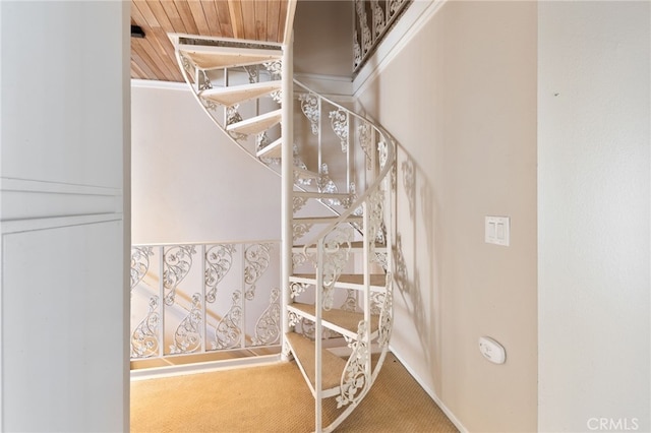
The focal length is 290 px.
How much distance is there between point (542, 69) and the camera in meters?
1.07

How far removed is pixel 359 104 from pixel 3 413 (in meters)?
3.27

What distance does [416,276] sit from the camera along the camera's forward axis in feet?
6.55

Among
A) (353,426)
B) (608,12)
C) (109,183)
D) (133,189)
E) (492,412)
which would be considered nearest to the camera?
(109,183)

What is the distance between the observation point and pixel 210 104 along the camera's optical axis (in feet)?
8.79

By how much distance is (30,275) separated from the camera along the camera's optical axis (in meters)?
0.52

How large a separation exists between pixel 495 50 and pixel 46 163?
5.22 feet

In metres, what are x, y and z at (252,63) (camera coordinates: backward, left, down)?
(-2.47, 0.62, -1.31)

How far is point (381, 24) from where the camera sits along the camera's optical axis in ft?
8.33

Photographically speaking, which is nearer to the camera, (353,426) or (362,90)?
(353,426)

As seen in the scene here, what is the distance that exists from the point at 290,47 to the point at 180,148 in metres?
1.63

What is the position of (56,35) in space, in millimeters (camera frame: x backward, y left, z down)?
(-590, 548, -370)

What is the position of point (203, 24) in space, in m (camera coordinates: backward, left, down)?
(-2.11, 0.88, -1.39)

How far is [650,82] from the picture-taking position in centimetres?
108

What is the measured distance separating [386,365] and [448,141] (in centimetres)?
169

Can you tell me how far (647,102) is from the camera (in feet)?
3.56

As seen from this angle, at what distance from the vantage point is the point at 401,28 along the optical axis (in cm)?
211

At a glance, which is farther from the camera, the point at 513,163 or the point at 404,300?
the point at 404,300

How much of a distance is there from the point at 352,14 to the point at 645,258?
3569mm

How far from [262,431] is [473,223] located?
1581 millimetres

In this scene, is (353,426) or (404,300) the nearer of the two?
(353,426)

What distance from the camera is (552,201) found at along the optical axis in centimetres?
107

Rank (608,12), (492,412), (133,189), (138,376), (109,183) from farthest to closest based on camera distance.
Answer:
(133,189) → (138,376) → (492,412) → (608,12) → (109,183)
